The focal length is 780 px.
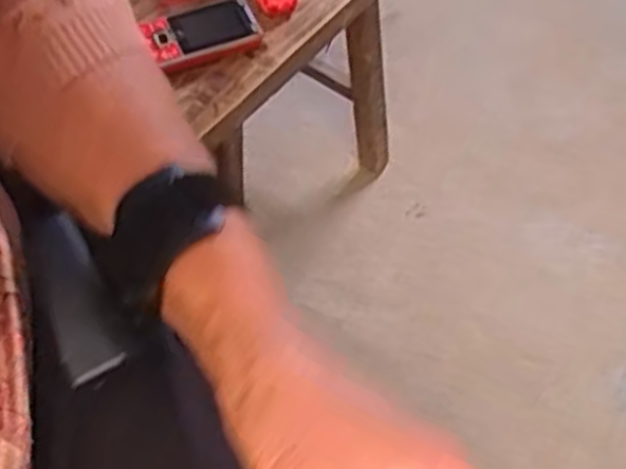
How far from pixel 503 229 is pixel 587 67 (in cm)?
31.6

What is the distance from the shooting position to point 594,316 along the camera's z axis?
0.980m

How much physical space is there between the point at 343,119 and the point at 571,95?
337 millimetres

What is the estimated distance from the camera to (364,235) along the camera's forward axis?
1.039m

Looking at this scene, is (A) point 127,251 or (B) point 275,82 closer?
(A) point 127,251

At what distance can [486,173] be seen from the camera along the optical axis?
110.4cm

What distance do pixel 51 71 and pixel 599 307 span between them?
0.819 meters

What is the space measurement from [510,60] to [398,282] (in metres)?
0.425

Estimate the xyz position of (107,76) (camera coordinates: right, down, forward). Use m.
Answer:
(-0.088, -0.066, 0.333)

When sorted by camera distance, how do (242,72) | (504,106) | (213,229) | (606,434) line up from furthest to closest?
(504,106) → (606,434) → (242,72) → (213,229)

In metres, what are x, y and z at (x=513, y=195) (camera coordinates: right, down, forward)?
(0.261, -0.047, 1.084)

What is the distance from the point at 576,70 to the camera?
3.944 ft

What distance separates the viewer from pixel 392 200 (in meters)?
1.066

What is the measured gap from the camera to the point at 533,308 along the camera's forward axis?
3.215 ft

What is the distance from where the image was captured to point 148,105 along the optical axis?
1.103 feet

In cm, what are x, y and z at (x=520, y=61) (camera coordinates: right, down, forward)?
(29.7, -24.6, 121.8)

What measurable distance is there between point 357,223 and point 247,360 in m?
0.777

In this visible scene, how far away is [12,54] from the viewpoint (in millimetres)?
324

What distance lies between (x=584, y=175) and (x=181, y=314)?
905 mm

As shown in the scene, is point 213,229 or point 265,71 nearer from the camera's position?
point 213,229

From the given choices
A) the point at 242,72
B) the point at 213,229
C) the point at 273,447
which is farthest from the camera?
the point at 242,72

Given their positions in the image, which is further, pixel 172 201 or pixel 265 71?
pixel 265 71

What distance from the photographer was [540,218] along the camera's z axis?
1.060 meters
